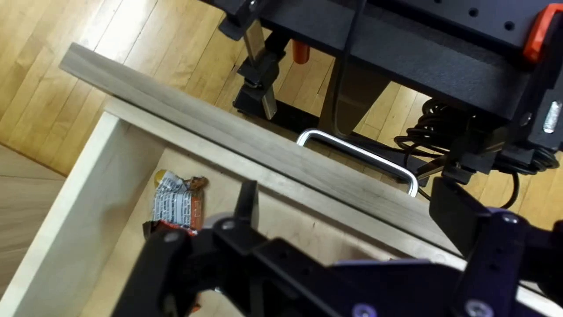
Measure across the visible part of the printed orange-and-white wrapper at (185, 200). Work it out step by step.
True span: about 4.4 cm
Edges: (154, 195), (204, 204)
Span in pixels = sqrt((204 - 154)^2 + (204 - 195)^2) = 51 px
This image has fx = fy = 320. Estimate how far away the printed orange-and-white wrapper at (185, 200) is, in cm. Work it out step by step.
Distance = focal length * true span / span in pixels = 320 * 4.4 / 51 = 27.6 cm
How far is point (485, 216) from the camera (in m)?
0.115
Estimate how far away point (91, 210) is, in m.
0.246
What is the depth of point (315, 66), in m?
1.065
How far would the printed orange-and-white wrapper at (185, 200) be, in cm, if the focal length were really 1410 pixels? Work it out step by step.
Distance = focal length * true span / span in pixels = 1410 * 4.4 / 51 = 121.6 cm
